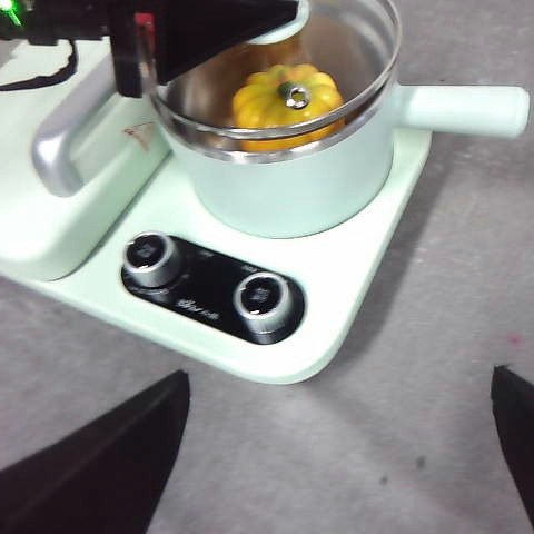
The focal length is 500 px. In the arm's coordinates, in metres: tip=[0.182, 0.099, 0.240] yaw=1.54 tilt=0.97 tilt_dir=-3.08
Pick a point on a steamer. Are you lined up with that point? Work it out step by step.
Steamer: pixel (296, 184)
Spot straight below the gripper: (386, 518)
Offset right in the picture ≈ -0.040 m
Offset up in the picture ≈ 0.166 m
Picture right, in the arm's axes = (cos(yaw), sin(yaw)) = (cos(1.54), sin(1.54)) = (0.031, 1.000)
Picture up, in the arm's axes = (-sin(yaw), cos(yaw)) = (-1.000, 0.031)
Move = offset right × picture right + offset up × picture up = -0.040 × (0.031, 1.000) + 0.166 × (-1.000, 0.031) = (-0.167, -0.035) m
Target = tip + move = (0.182, 0.099) + (-0.167, -0.035) = (0.015, 0.064) m
Distance to move = √((-0.167)² + (-0.035)²) = 0.171 m
Lined up (within 0.02 m)? 0.171 ≥ 0.02, so no
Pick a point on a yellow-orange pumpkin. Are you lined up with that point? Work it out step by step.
Yellow-orange pumpkin: pixel (268, 106)
Spot straight below the gripper: (386, 518)
Offset right in the picture ≈ -0.062 m
Offset up in the picture ≈ 0.238 m
Picture right, in the arm's axes = (cos(yaw), sin(yaw)) = (cos(1.54), sin(1.54)) = (0.031, 1.000)
Picture up, in the arm's axes = (-sin(yaw), cos(yaw)) = (-1.000, 0.031)
Move = offset right × picture right + offset up × picture up = -0.062 × (0.031, 1.000) + 0.238 × (-1.000, 0.031) = (-0.240, -0.055) m
Target = tip + move = (0.182, 0.099) + (-0.240, -0.055) = (-0.058, 0.044) m
Distance to move = √((-0.240)² + (-0.055)²) = 0.246 m
Lined up (within 0.02 m)? 0.246 ≥ 0.02, so no
